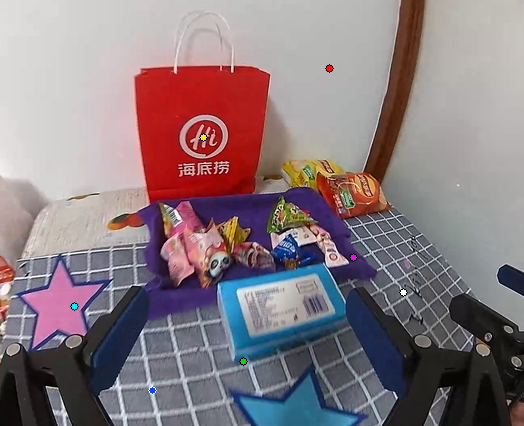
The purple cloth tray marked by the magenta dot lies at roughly 16 inches from the camera.
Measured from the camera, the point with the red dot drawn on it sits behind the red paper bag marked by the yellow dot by 5 inches.
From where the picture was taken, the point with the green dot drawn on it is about 11 inches away.
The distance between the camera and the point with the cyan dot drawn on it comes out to 11 inches.
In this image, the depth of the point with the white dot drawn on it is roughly 15 inches.
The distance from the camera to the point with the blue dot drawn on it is 9 inches.
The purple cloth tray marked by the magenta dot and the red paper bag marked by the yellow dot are 13 inches apart.
